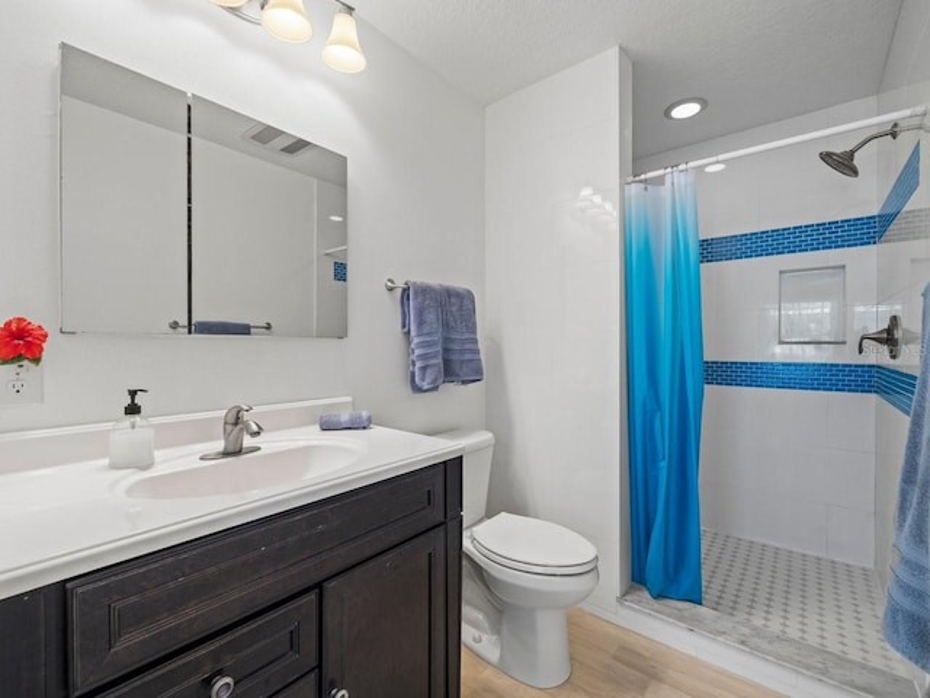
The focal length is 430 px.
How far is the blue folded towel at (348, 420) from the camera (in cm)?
135.5
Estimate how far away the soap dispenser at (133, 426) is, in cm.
95.4
